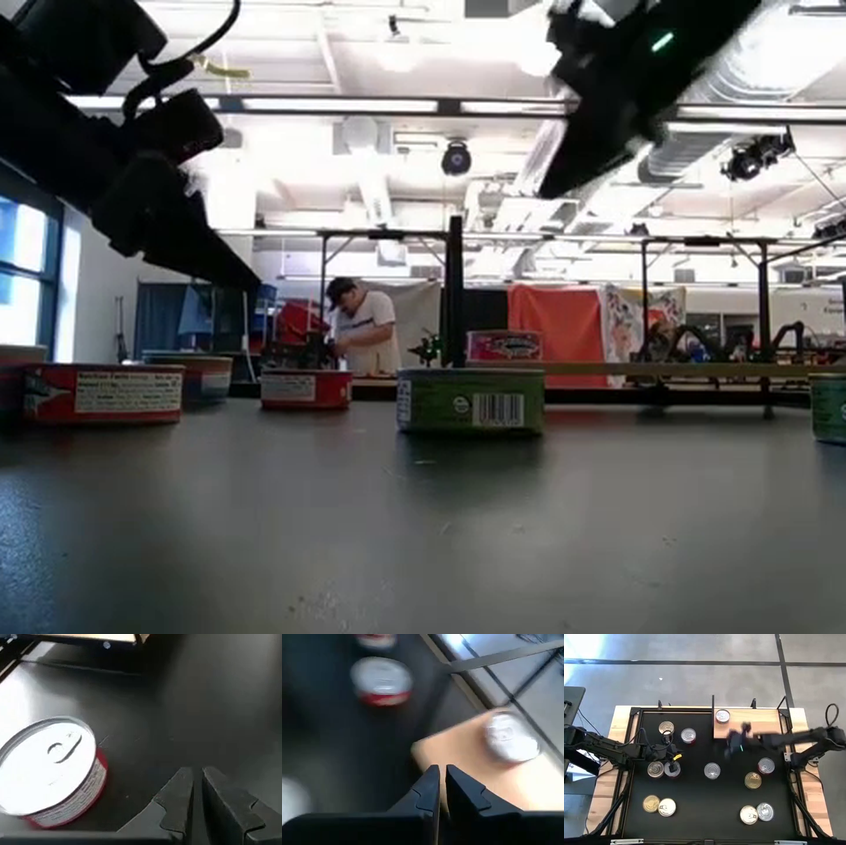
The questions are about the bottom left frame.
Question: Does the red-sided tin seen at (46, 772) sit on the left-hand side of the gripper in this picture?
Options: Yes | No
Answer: Yes

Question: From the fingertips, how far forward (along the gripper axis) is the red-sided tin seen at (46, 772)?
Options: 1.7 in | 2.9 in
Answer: 2.9 in

